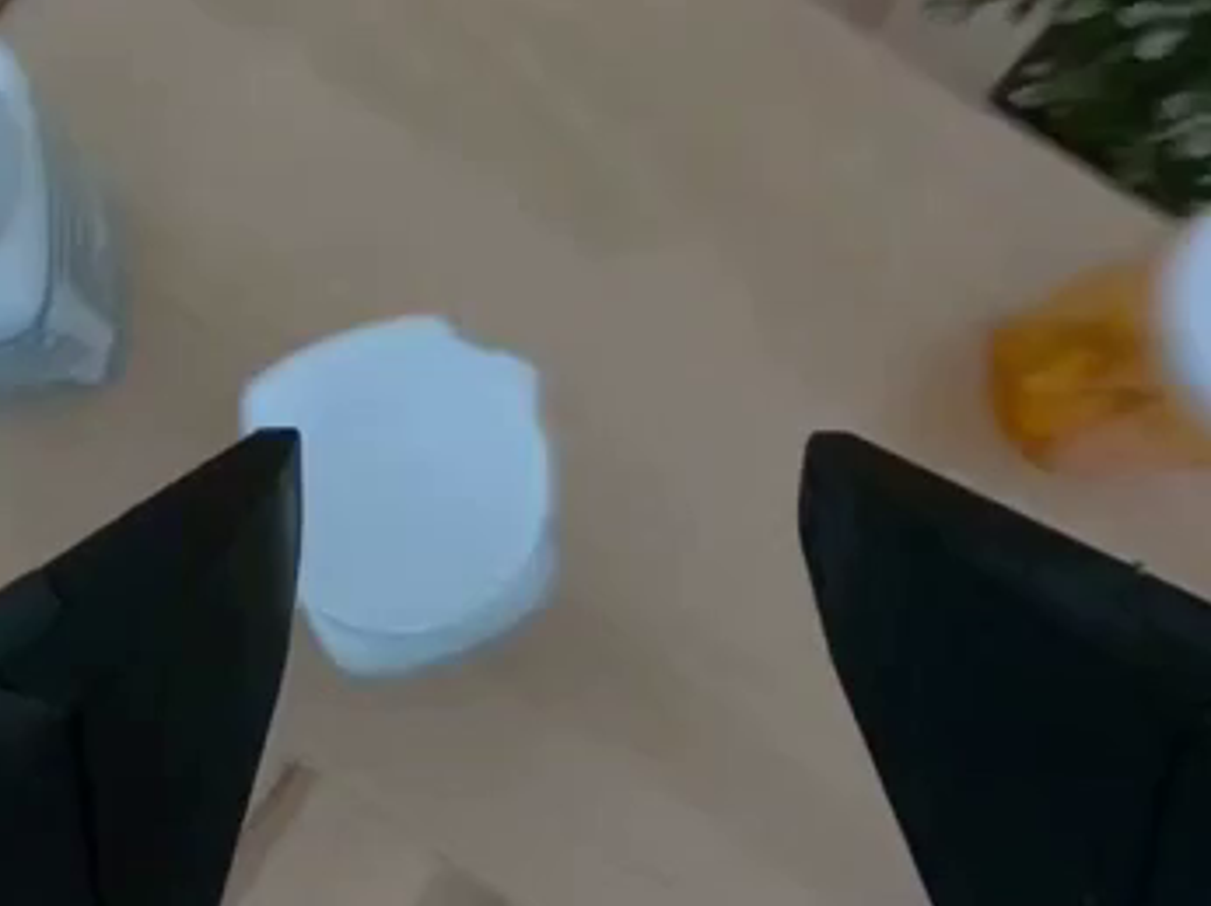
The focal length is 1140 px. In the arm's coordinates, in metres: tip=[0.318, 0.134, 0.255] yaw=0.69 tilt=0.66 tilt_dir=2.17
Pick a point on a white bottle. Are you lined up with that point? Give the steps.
White bottle: at (400, 491)
Going straight down, the gripper lands at: (529, 536)
Error right in the picture: about -0.017 m
Error up in the picture: about 0.006 m
Picture right, in the arm's axes = (cos(yaw), sin(yaw)) = (cos(0.69), sin(0.69)) = (0.771, 0.637)
Picture up, in the arm's axes = (-sin(yaw), cos(yaw)) = (-0.637, 0.771)
Move = error right * picture right + error up * picture up = -0.017 * (0.771, 0.637) + 0.006 * (-0.637, 0.771) = (-0.017, -0.006) m
Target = tip + move = (0.318, 0.134) + (-0.017, -0.006) = (0.301, 0.128) m
Distance to move = sqrt((-0.017)^2 + (-0.006)^2) = 0.018 m
Lined up (within 0.02 m)? 0.018 < 0.02, so yes
